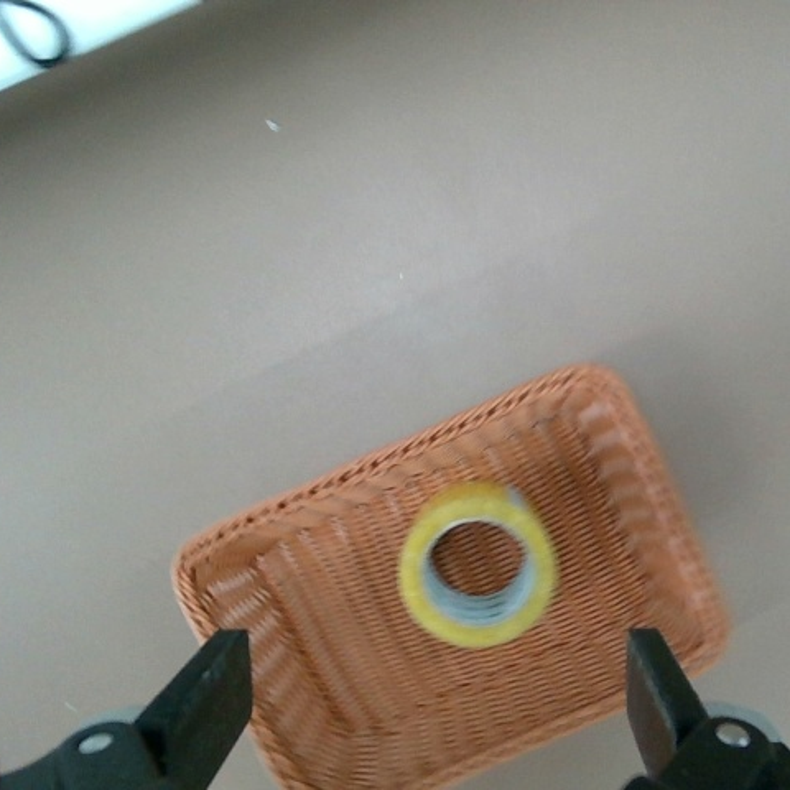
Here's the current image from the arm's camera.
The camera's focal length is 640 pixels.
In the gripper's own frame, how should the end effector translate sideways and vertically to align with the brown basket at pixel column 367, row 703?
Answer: left 0.081 metres, then down 0.211 metres
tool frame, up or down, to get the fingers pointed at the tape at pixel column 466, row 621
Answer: down
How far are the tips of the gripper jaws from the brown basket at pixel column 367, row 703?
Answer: 0.400 metres
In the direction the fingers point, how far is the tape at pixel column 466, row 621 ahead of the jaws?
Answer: 0.286 metres
